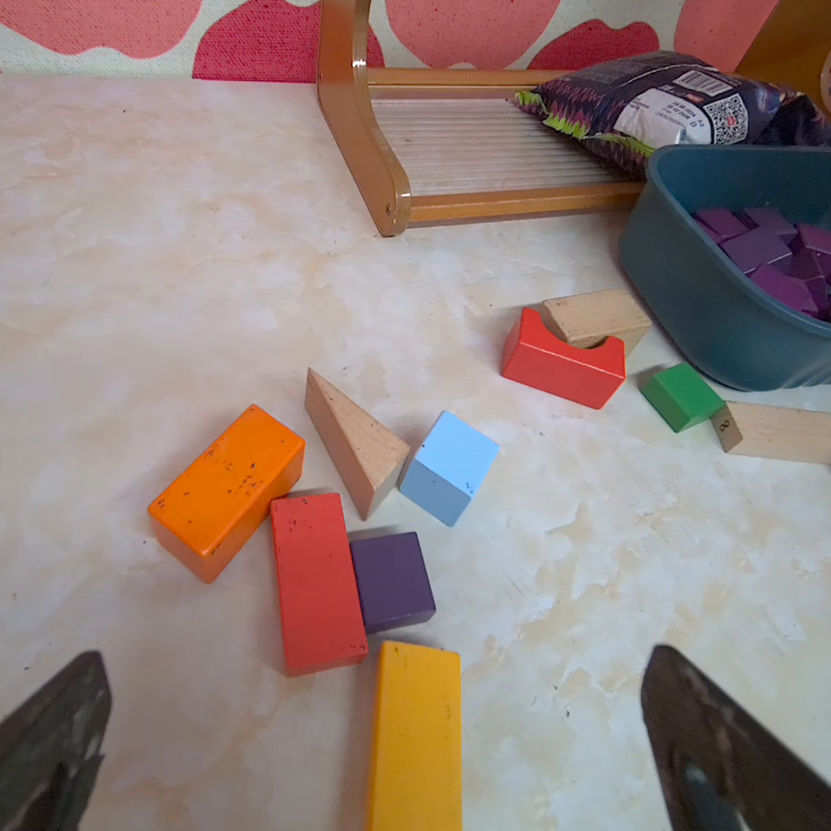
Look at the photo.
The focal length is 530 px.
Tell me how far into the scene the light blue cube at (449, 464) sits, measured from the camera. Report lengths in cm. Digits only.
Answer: 22.3
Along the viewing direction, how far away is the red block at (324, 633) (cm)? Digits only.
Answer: 19.0
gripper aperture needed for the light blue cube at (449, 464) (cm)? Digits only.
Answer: 2.9
